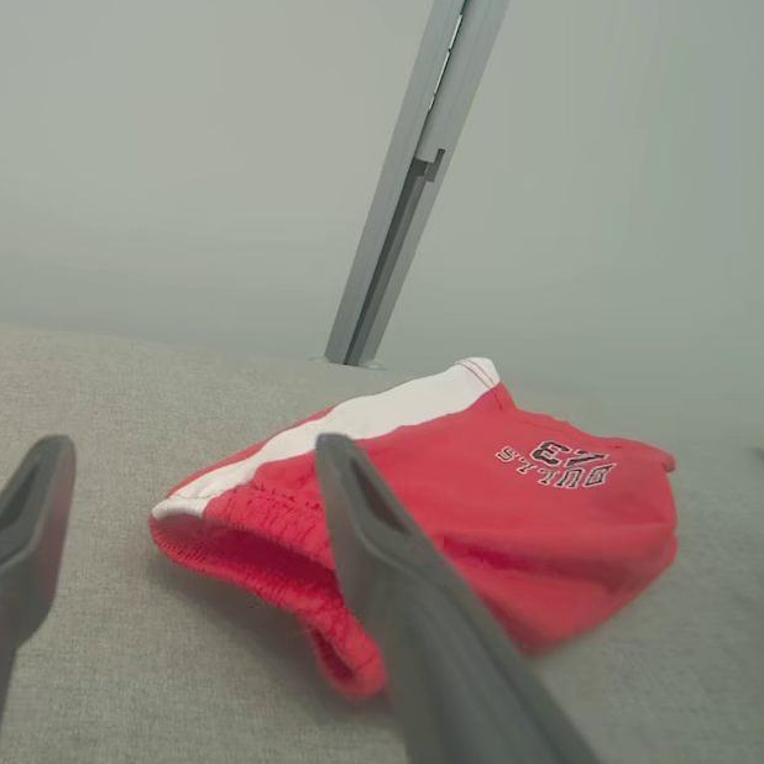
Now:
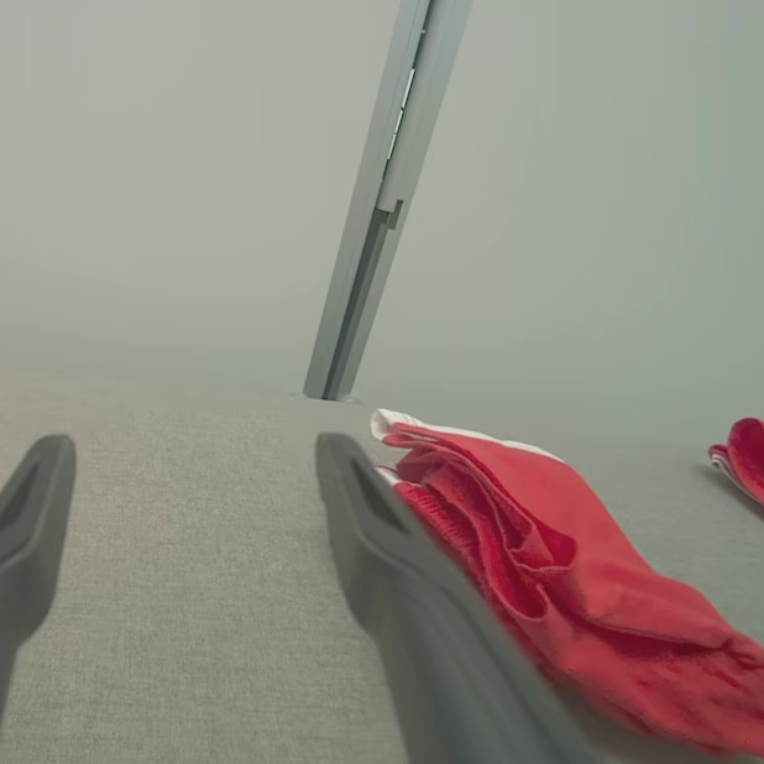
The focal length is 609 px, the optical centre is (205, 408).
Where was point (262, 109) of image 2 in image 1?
[297, 41]
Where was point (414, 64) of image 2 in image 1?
[464, 7]
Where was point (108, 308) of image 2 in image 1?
[119, 259]
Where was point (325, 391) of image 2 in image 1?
[348, 353]
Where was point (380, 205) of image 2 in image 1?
[419, 155]
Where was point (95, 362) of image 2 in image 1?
[105, 318]
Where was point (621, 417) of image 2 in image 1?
[653, 391]
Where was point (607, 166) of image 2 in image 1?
[667, 119]
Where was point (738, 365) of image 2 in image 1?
out of view
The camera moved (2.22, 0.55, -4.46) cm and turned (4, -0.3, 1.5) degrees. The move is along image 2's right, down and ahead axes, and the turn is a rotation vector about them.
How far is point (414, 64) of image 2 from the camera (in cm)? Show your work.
In image 1: (464, 7)
Lens distortion: too large to triangulate
Depth by eye ≈ 65.0 cm
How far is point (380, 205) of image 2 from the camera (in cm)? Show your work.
In image 1: (419, 155)
Lens distortion: small
Without the rotation = (419, 155) rotated by (-4, 0.3, -1.5) degrees = (411, 198)
Shift in x = 411 - 380 = 31 px
Pixels from centre = 411 - 205 = 206 px
Depth = (focal length * move right - pixels from centre * move ahead) / shift = (609 * 2.22 - 206 * (-4.46)) / 31 = (1351.98 - (-918.76)) / 31 = 2270.74 / 31 = 73.2 cm
